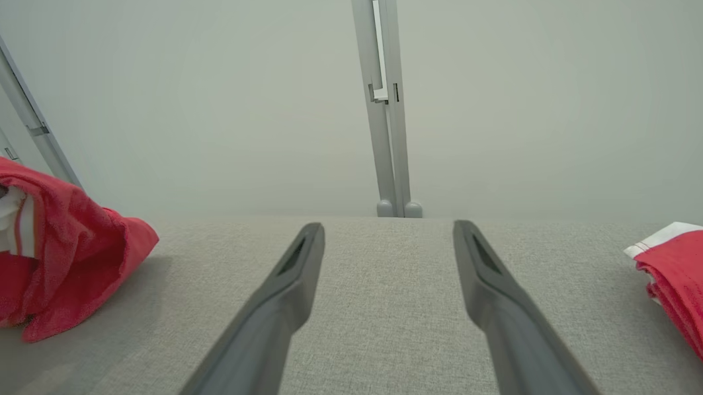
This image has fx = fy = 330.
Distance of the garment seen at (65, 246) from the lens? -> 33.3 cm.
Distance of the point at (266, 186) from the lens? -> 85.7 cm.
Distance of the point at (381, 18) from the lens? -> 58.7 cm.
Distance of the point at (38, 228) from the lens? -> 31.6 cm.
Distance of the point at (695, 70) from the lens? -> 45.6 cm.
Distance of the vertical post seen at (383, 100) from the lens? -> 65.9 cm.
